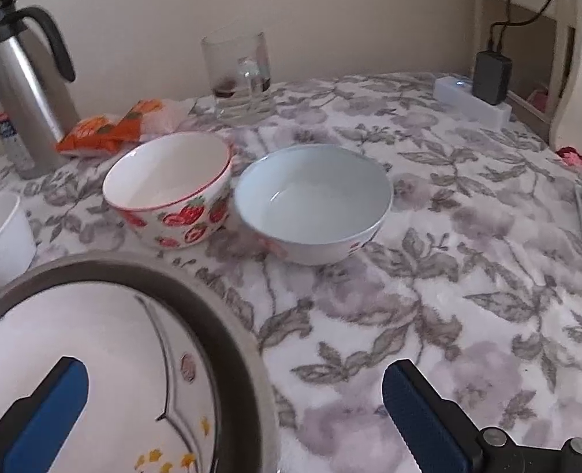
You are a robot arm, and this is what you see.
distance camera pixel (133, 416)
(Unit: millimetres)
157
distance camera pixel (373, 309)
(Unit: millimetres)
235
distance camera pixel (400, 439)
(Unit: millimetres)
172
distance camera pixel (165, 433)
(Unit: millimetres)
148
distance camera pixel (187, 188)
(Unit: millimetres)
330
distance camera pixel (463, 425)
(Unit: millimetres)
71
